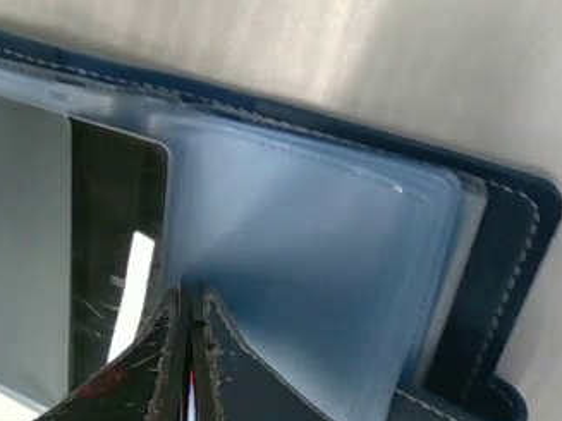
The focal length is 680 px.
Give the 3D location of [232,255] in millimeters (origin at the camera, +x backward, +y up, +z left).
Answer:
(-144, -10, 11)

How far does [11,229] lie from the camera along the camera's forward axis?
162 millimetres

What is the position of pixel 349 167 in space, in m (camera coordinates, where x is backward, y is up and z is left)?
(-0.129, 0.008, -0.013)

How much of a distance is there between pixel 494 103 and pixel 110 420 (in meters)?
0.08

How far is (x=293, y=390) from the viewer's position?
0.09 metres

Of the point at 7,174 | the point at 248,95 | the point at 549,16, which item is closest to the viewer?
the point at 549,16

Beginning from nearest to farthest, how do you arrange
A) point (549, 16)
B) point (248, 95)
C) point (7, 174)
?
1. point (549, 16)
2. point (248, 95)
3. point (7, 174)

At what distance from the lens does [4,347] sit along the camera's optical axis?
0.18 metres

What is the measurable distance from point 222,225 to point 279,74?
0.03 m

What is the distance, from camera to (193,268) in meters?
0.15

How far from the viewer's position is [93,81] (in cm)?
14.2

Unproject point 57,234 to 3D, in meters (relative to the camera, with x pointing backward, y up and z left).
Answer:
(-0.158, -0.006, 0.054)

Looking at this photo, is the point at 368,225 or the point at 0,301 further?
the point at 0,301

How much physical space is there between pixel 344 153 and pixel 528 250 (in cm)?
3.8

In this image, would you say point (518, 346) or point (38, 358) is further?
point (38, 358)

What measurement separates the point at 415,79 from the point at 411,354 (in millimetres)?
55

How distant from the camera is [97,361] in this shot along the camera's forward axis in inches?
6.62

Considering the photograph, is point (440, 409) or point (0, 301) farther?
point (0, 301)

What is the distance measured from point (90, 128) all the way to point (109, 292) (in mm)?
41

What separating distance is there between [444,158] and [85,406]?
0.255 feet

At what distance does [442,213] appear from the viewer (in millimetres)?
127

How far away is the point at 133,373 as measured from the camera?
9.2cm

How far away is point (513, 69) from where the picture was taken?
0.12 meters
